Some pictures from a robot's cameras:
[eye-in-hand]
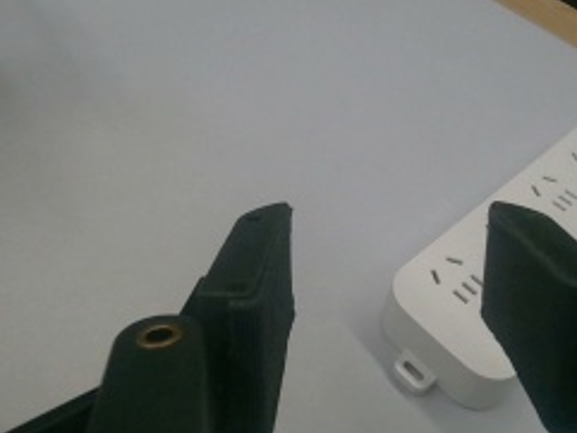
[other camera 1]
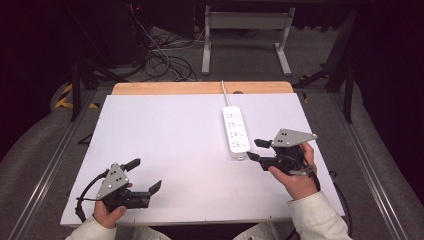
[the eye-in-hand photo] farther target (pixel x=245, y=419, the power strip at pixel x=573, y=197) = power strip at pixel x=573, y=197
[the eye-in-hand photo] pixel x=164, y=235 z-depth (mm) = 284
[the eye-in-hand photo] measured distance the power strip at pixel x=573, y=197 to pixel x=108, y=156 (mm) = 265
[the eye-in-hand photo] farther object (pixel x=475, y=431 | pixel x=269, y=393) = pixel x=475, y=431
